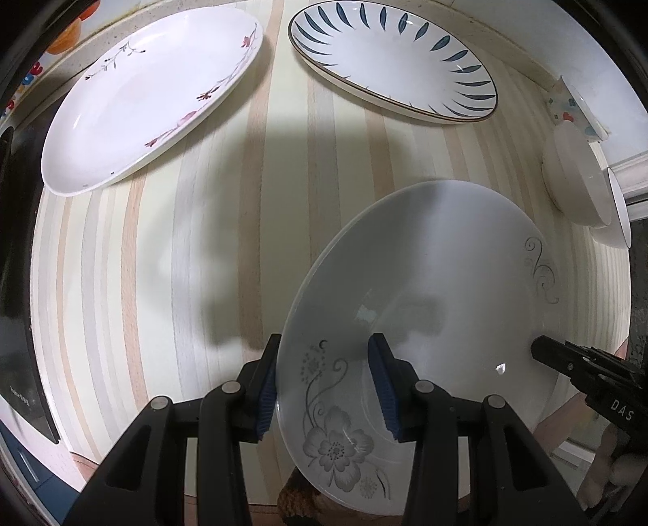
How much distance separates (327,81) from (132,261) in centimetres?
21.2

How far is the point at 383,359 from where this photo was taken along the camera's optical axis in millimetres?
91

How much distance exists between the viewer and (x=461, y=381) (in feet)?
0.470

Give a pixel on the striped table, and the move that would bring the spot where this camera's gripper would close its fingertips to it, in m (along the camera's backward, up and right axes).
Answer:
(182, 263), offset (-0.012, 0.042, -0.093)

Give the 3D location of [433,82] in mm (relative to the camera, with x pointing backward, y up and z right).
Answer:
(-181, 198, 112)

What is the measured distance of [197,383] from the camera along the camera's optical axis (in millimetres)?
139

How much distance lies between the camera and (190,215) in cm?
14.5

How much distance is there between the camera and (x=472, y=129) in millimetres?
183

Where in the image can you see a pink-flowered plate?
(141, 109)

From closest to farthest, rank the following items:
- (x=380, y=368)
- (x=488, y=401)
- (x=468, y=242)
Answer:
1. (x=488, y=401)
2. (x=380, y=368)
3. (x=468, y=242)

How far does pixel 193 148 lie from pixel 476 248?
8.04 inches

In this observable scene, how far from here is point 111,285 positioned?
0.439 feet

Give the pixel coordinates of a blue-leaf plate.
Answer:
[388,60]

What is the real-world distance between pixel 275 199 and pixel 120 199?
130 millimetres

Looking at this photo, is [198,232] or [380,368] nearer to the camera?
[380,368]

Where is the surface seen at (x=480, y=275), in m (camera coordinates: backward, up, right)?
(-0.139, -0.001, 0.100)

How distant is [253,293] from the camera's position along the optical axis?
14.7 cm

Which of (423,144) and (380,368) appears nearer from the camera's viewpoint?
(380,368)

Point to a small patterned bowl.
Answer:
[574,105]

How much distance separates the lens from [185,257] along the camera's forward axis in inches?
5.65

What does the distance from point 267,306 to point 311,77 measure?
0.191 meters
